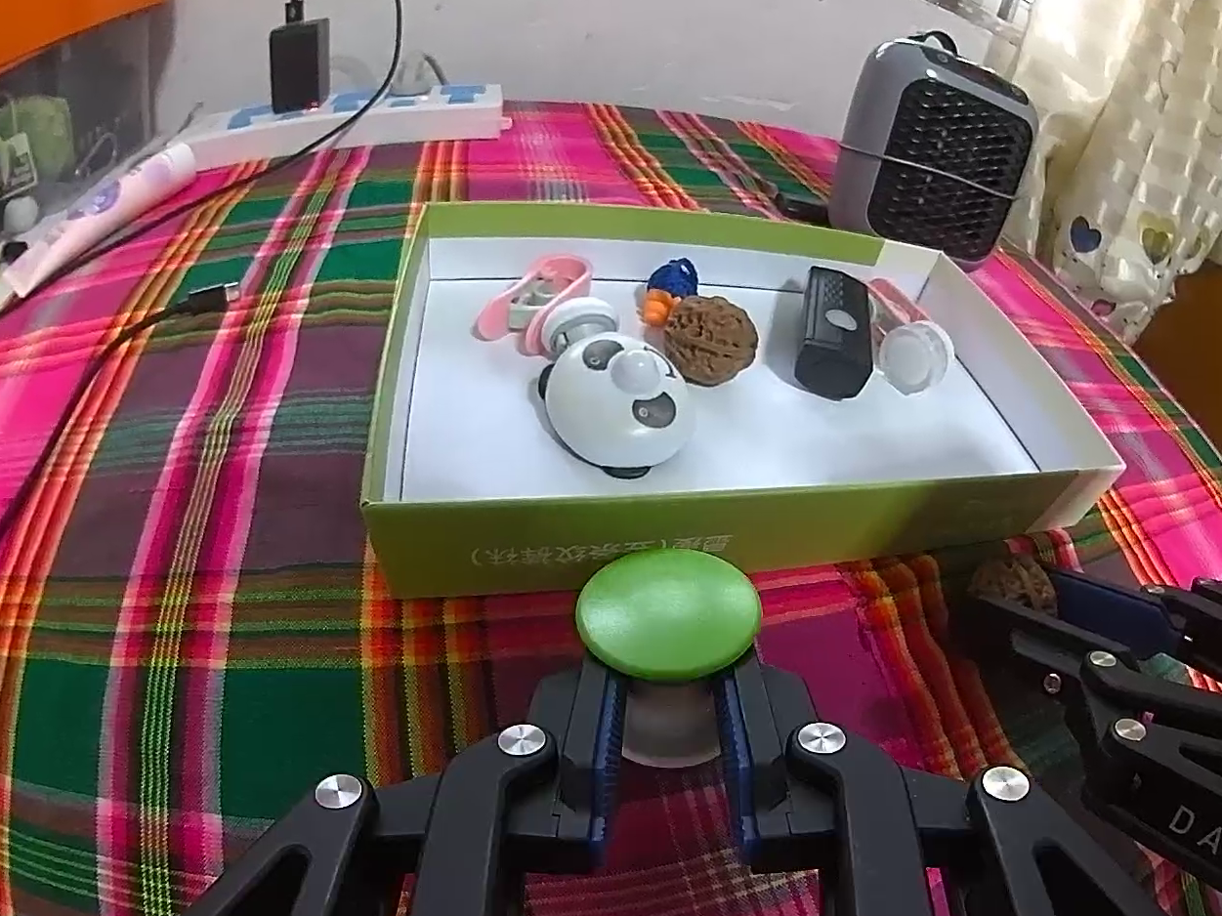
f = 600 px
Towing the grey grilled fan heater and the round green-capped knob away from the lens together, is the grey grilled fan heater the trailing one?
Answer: no
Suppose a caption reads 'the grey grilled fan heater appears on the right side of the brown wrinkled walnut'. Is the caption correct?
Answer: yes
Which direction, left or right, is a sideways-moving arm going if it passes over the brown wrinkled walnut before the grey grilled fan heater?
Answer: right
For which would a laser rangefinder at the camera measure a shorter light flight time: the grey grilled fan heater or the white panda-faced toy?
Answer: the white panda-faced toy
